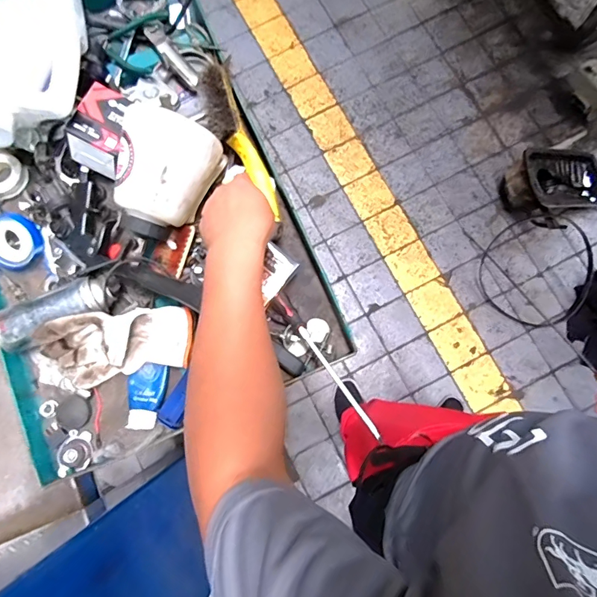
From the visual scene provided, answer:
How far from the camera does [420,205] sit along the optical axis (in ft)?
4.99

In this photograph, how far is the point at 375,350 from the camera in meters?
1.43

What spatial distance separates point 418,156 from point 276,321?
3.971ft

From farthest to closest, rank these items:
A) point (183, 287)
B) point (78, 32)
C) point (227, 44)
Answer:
point (227, 44), point (78, 32), point (183, 287)

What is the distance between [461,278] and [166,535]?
124.4 cm

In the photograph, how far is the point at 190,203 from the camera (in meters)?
0.53

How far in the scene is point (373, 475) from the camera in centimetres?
57.7

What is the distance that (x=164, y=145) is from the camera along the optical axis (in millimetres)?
488

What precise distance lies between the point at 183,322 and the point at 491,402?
1.20 metres

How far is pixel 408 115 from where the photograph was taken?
5.225 feet

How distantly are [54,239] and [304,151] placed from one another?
44.80 inches

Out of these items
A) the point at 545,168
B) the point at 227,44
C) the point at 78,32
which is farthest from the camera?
the point at 227,44

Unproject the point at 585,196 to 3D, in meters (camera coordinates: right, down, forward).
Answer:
(1.001, -0.359, 1.479)

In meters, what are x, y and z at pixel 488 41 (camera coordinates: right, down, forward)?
(0.743, -1.004, 1.640)

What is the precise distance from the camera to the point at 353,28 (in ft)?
5.49

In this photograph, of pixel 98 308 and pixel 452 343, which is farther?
pixel 452 343

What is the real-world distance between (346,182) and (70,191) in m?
1.10

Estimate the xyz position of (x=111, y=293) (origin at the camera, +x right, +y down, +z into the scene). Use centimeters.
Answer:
(-25.4, -0.7, 56.1)

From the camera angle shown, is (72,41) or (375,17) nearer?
(72,41)

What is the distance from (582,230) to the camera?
1.48 metres

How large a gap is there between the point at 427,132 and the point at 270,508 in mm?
1595

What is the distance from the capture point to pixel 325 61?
1.64 metres
